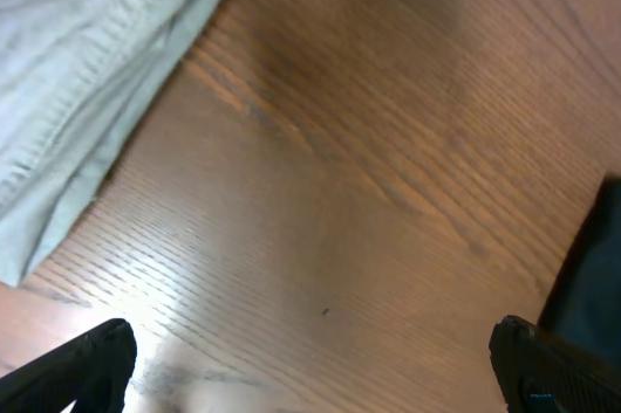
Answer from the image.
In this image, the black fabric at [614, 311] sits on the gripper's right.
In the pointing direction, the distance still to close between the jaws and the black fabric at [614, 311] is 20.7 cm.
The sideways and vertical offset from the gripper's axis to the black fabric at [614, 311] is 28.7 cm right and 18.0 cm down.
